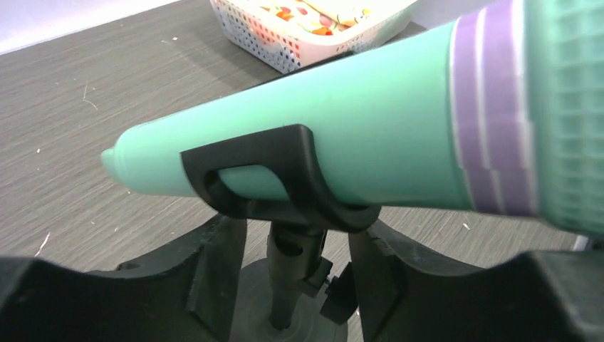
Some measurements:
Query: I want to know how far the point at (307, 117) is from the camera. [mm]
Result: 62 millimeters, roughly.
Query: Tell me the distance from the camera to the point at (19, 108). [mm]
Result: Maybe 372 millimeters.
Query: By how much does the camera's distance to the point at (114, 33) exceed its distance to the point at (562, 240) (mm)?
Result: By about 150 millimeters.
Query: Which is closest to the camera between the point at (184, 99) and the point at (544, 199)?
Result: The point at (544, 199) is nearer the lens.
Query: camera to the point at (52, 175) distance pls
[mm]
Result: It's roughly 321 millimeters from the lens.
